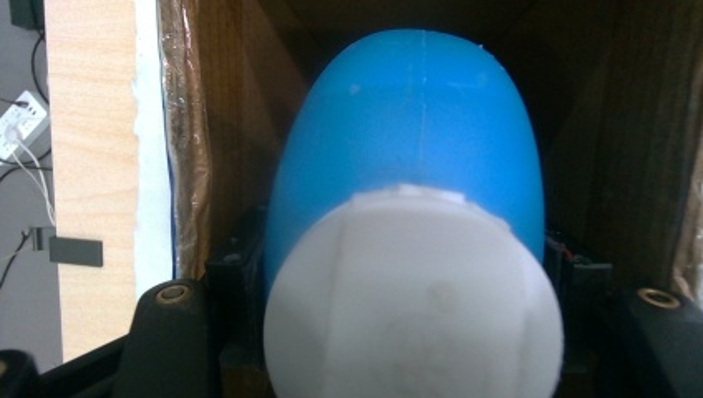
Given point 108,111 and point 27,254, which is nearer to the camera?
point 108,111

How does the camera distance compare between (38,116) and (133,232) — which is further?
(38,116)

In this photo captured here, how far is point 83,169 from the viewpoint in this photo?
27.2 centimetres

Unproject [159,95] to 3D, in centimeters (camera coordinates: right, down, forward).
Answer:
(-13.1, -7.1, 24.3)

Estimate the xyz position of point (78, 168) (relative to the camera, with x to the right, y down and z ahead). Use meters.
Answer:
(-0.208, -0.024, 0.272)

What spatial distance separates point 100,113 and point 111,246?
0.101 meters

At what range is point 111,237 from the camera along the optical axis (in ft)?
0.905

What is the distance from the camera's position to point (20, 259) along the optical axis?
992 millimetres

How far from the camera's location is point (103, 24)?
25.4cm

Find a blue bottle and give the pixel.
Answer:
(415, 135)

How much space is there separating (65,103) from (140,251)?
0.125 metres

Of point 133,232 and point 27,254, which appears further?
point 27,254

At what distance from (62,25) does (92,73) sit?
4.0cm

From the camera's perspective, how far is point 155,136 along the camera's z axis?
0.247m

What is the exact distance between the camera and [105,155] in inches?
10.52

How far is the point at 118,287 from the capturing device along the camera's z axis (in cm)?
28.1

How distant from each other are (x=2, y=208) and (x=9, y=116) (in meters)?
0.255

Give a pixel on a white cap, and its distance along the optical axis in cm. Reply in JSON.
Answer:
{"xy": [415, 305], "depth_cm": 5.0}

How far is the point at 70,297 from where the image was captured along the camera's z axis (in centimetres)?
28.9
